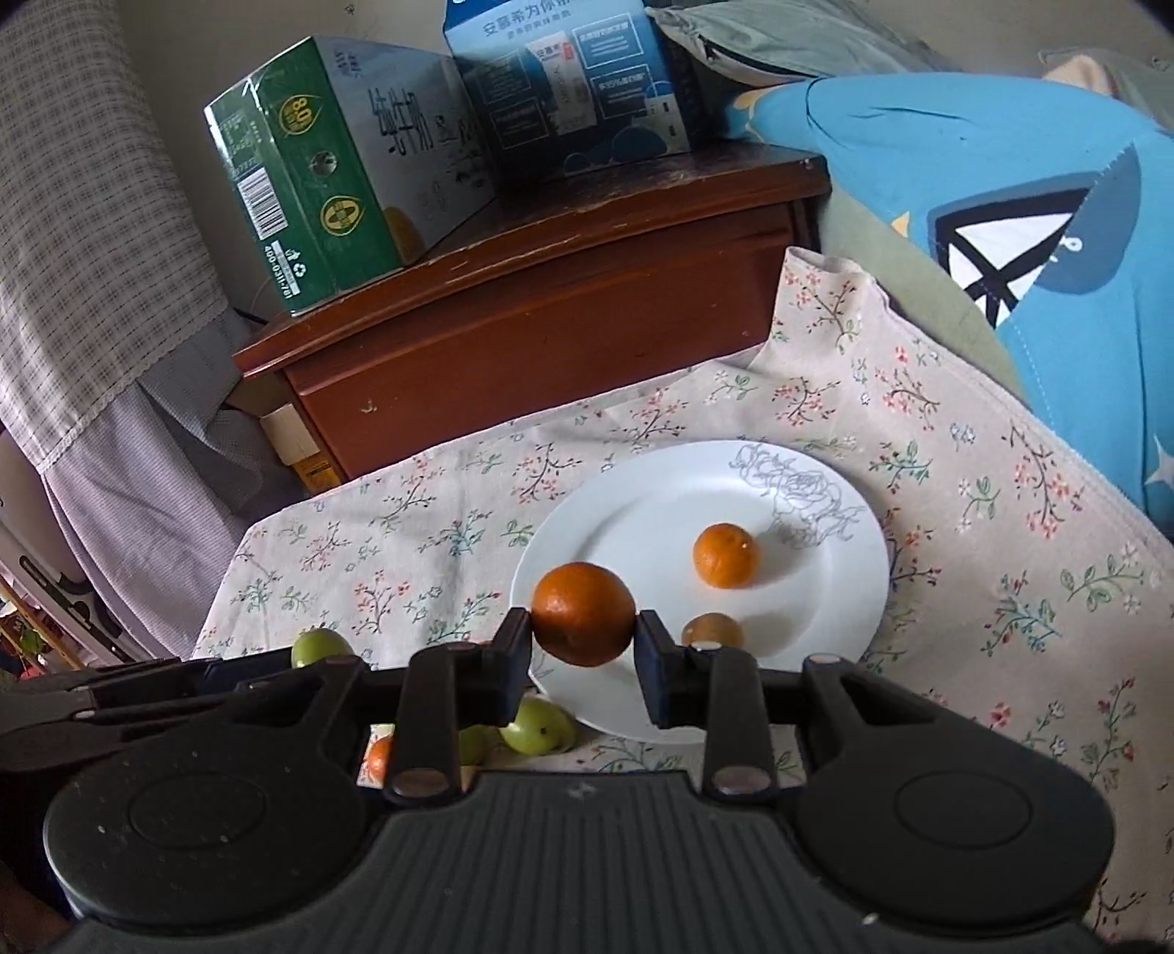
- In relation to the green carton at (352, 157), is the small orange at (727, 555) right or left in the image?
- right
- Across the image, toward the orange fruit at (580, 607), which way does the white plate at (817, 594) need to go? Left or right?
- left
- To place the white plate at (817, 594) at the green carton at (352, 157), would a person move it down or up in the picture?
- up
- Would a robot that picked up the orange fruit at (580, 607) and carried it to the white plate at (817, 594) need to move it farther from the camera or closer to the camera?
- farther
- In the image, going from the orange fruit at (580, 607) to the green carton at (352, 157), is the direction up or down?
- up
